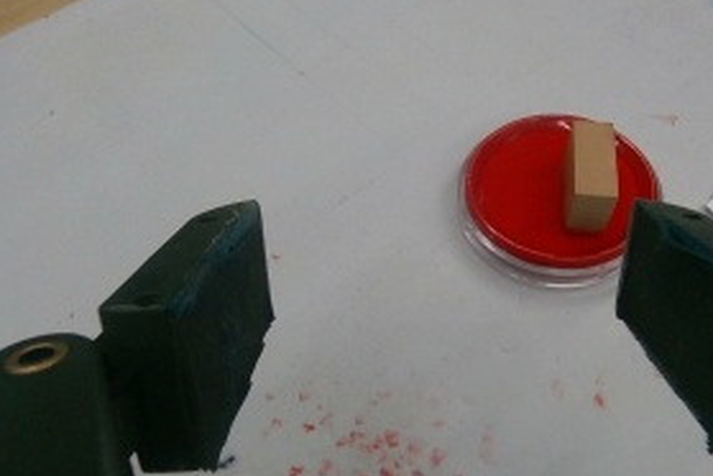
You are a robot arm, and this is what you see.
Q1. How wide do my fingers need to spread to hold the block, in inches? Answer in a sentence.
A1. It's about 0.7 inches across.

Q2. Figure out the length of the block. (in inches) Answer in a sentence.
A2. I'd put the block at 1.6 inches.

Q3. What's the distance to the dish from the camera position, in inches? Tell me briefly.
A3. Approximately 8.7 inches.

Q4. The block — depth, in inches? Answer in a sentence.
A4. It's 7.6 inches away.

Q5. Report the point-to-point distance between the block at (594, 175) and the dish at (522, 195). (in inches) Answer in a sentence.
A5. I get 1.3 inches.

